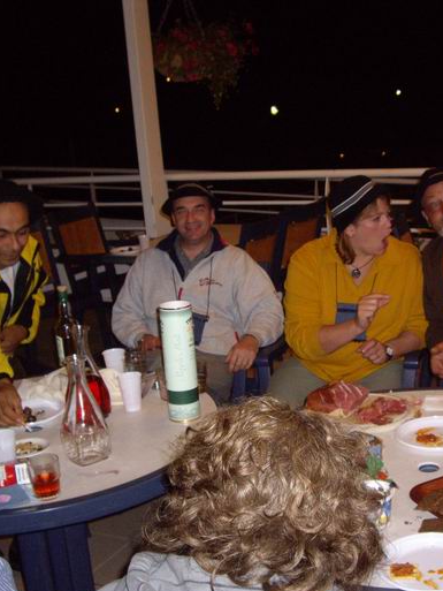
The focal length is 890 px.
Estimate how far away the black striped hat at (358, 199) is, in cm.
290.0
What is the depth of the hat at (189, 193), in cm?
342.0
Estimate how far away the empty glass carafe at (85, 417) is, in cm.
222.1
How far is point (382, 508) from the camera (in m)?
1.742
